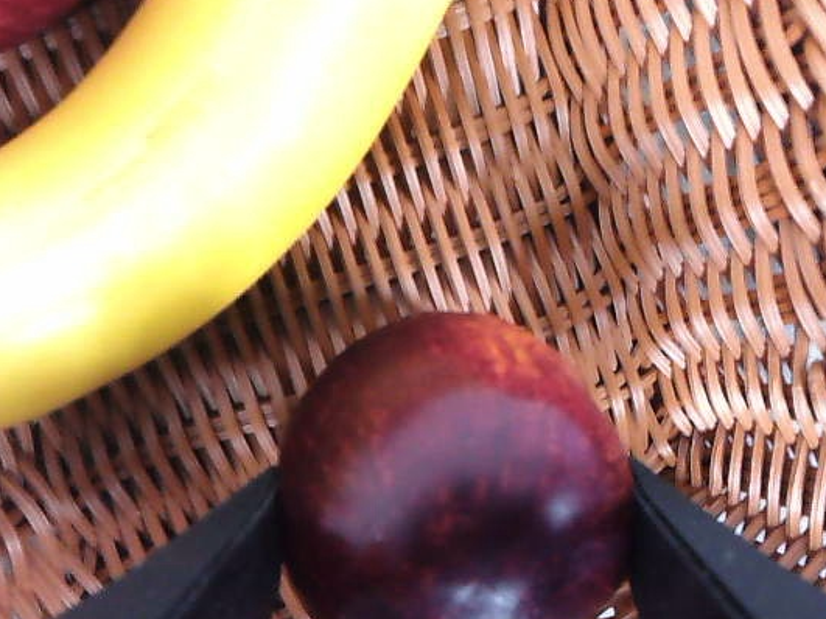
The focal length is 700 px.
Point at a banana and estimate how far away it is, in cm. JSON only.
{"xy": [151, 173], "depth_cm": 10.6}
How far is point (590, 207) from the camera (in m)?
0.161
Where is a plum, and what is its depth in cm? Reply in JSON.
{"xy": [456, 501], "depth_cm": 9.3}
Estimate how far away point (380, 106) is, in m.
0.117
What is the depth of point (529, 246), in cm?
16.2
